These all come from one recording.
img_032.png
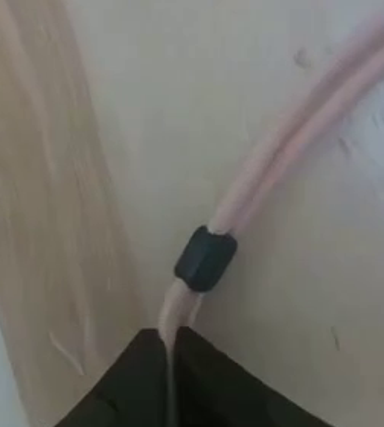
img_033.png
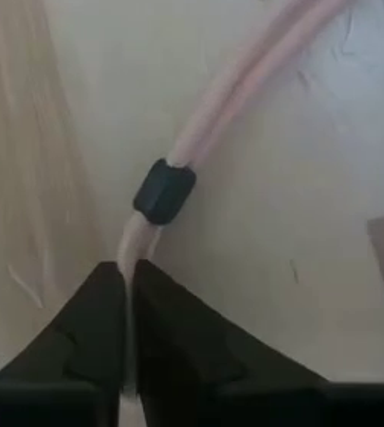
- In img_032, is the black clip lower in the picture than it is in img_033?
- Yes.
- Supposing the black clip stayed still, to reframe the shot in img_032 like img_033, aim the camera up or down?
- Down.
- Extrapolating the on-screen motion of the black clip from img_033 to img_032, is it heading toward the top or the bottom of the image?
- The bottom.
